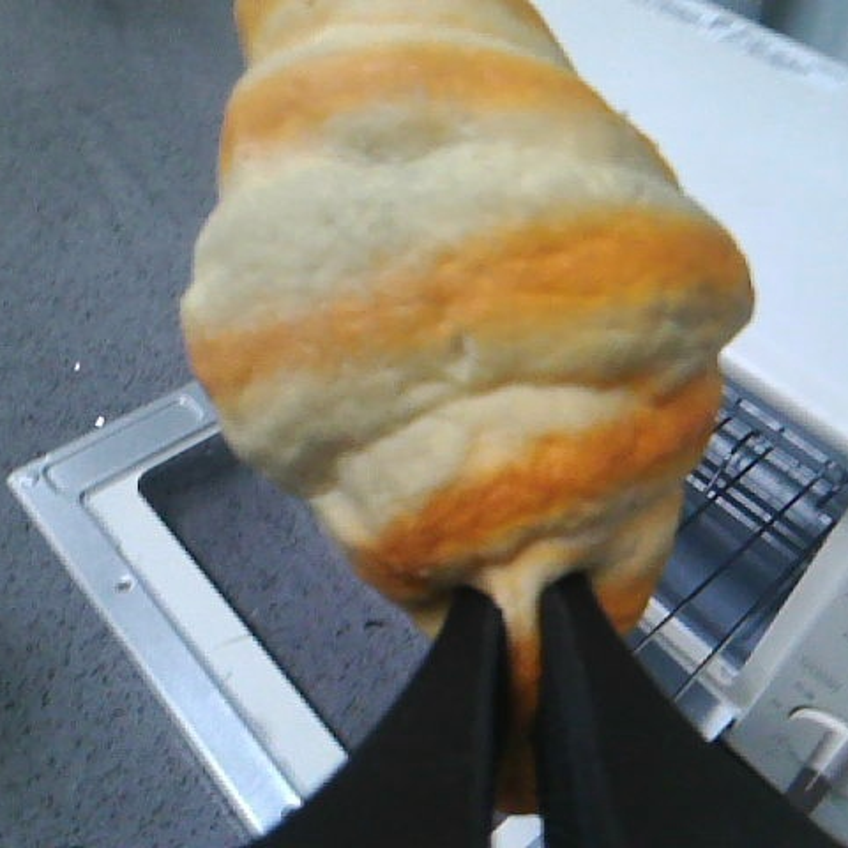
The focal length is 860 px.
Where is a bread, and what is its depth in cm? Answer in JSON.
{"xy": [469, 302], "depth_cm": 10.7}
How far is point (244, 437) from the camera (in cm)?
11.0
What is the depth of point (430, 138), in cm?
11.4
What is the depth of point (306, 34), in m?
0.125
